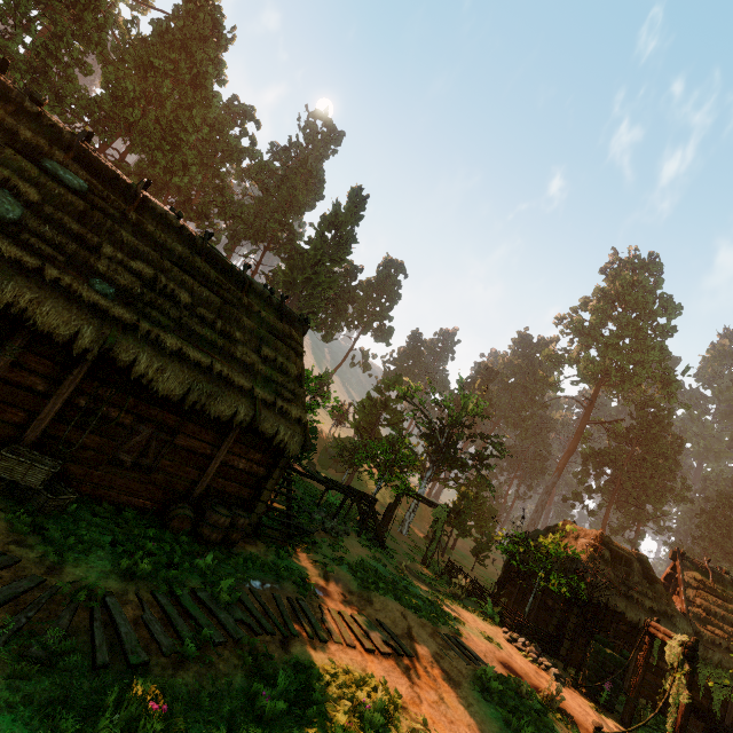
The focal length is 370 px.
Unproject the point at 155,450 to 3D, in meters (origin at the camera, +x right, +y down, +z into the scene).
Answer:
(-5.48, 2.18, 9.51)

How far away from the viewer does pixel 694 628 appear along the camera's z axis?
1873 centimetres

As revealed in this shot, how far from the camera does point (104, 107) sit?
30.5 m

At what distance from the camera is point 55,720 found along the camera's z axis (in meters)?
3.84

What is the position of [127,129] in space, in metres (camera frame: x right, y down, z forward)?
(-18.20, -18.03, 27.94)

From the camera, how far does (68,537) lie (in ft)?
22.3

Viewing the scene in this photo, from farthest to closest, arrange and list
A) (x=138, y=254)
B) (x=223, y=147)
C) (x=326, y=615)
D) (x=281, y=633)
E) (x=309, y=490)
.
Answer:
(x=223, y=147) > (x=309, y=490) > (x=138, y=254) > (x=326, y=615) > (x=281, y=633)

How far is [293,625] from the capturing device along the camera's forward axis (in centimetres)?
789

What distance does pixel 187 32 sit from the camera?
96.8 feet

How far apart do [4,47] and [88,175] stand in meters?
25.7

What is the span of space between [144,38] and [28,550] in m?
41.7

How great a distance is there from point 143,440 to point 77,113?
3271 cm

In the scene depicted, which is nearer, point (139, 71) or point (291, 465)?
point (291, 465)

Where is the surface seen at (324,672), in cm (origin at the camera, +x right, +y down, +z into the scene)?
(-79, 578, 692)

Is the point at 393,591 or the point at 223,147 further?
the point at 223,147

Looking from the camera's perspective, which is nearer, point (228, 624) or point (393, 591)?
point (228, 624)

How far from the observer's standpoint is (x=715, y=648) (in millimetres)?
18062

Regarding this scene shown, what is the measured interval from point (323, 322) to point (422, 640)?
151 ft

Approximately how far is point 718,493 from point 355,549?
65.7 m

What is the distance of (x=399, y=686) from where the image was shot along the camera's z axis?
7836 millimetres

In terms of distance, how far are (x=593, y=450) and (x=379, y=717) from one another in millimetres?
56298

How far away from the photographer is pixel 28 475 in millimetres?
6980

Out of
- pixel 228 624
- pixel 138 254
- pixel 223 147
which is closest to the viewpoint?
pixel 228 624
